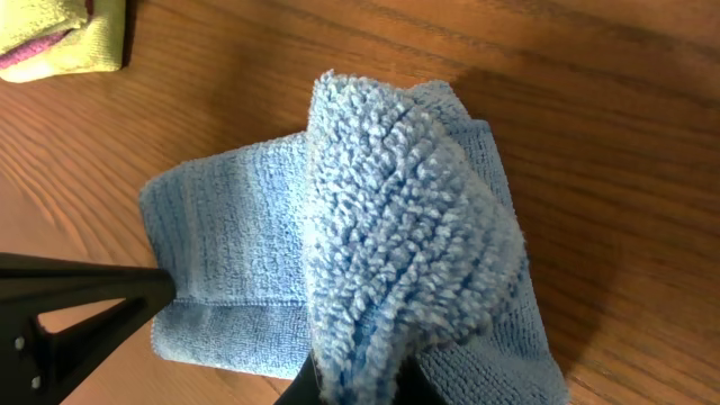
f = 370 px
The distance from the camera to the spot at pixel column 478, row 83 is 14.3 cm.
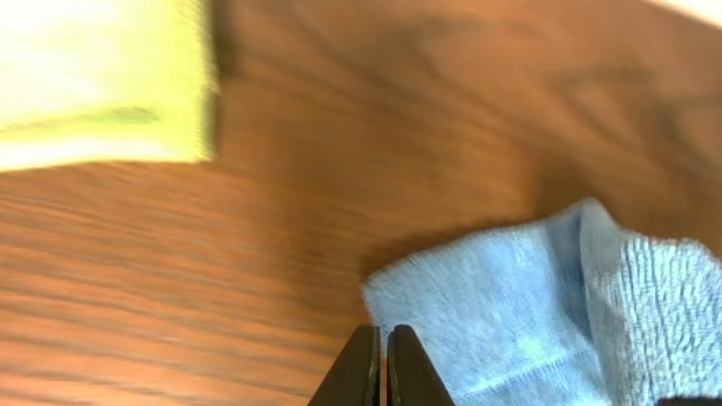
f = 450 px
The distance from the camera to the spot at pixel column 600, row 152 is 29.8 cm.
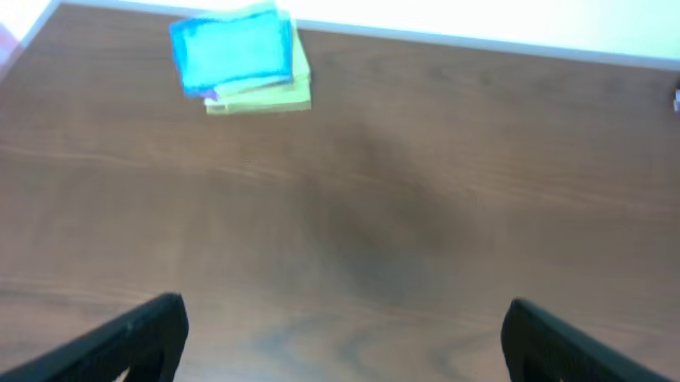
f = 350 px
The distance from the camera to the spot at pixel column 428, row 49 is 64.1 cm.
